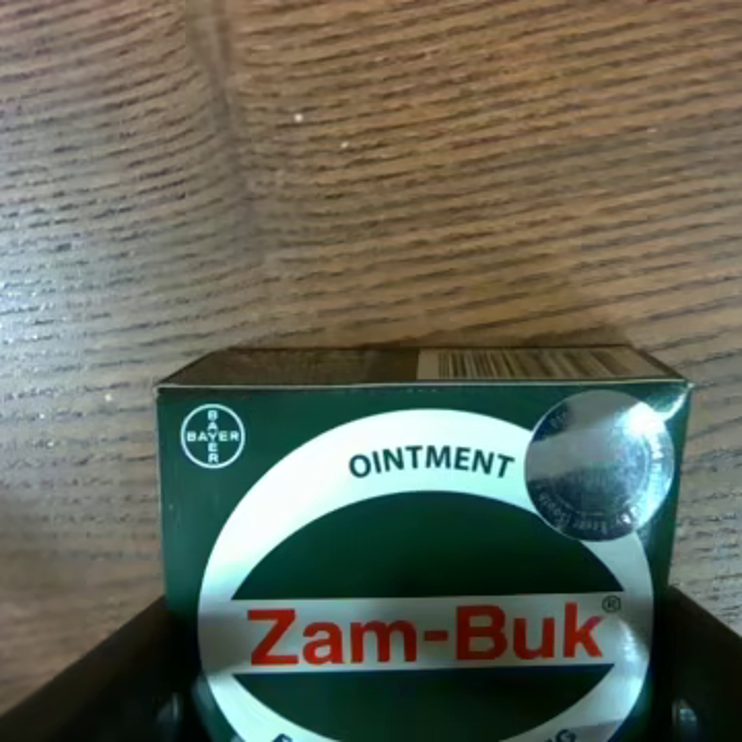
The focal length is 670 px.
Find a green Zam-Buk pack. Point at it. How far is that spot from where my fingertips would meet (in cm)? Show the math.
Where the fingertips would meet: at (441, 614), depth ≈ 9.5 cm
Green Zam-Buk pack: at (419, 495), depth ≈ 7.7 cm
Ahead = object depth - fingertip depth = 7.7 - 9.5 = -1.8 cm
Right of the fingertips ≈ -0.3 cm
Down from the fingertips ≈ -2.0 cm
Total distance = √(ahead² + right² + down²) = √((-1.8)² + (-0.3)² + (-2.0)²) = 2.7 cm
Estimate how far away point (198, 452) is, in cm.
7.5
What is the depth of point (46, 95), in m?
0.096
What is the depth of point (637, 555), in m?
0.080
